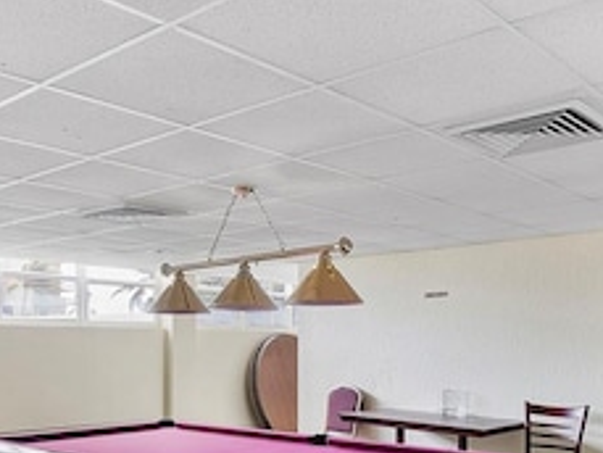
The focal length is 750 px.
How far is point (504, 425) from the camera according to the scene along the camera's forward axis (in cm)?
586

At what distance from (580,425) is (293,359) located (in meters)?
4.66

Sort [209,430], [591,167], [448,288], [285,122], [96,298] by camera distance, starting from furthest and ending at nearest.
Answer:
[96,298] → [448,288] → [209,430] → [591,167] → [285,122]

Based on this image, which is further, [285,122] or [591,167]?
[591,167]

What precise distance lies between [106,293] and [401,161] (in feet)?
17.5

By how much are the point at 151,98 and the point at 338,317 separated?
513cm

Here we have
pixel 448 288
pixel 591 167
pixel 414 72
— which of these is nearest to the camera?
pixel 414 72

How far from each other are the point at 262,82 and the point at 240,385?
22.7 feet

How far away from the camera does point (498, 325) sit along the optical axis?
673cm

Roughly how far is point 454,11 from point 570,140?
155 centimetres

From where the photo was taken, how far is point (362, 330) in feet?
25.3

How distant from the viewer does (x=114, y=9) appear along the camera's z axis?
231 cm

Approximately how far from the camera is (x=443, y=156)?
3.95 metres

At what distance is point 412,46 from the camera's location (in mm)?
2601

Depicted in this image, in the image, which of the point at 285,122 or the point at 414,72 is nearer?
the point at 414,72

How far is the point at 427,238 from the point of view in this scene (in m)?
6.60

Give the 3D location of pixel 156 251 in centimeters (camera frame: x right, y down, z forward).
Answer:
(-142, 27, 725)

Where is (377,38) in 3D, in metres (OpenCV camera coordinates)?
(0.23, -0.58, 2.54)

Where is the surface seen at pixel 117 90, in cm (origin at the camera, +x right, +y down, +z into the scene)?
(-72, -50, 296)

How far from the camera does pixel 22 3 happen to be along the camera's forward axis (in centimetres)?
226

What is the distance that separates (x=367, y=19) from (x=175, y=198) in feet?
8.94

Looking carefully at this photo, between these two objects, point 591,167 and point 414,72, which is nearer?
point 414,72

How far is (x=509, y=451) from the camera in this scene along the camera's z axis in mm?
6529
